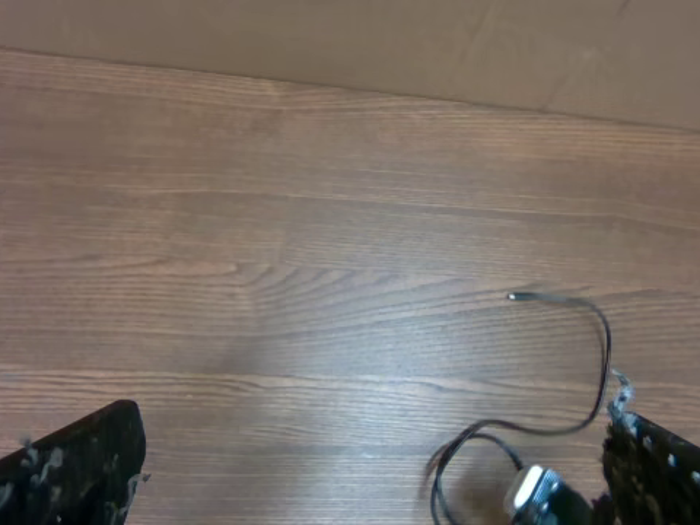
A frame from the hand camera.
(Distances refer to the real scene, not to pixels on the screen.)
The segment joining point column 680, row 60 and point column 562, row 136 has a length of 16.1 centimeters.
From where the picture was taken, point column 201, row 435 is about 49.0 centimeters away.
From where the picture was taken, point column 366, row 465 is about 49.6 centimeters away.
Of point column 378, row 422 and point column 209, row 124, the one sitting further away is point column 209, row 124.
